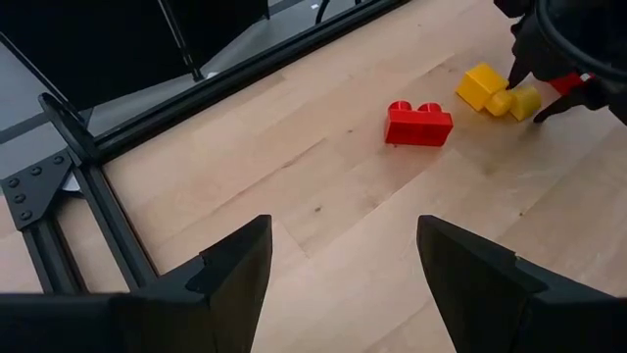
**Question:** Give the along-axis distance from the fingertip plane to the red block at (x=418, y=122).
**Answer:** Around 22.5 centimetres forward.

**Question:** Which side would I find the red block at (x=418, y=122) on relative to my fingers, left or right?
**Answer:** Right for the red block at (x=418, y=122).

